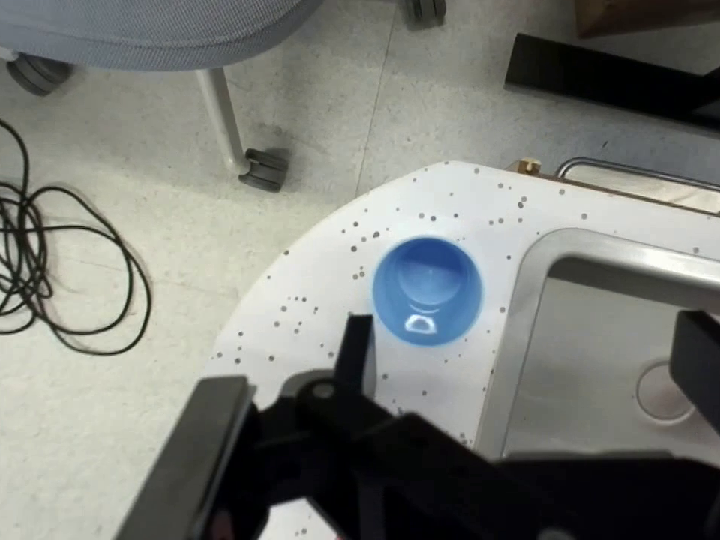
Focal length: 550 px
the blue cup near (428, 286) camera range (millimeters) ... 309
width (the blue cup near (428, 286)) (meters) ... 0.06
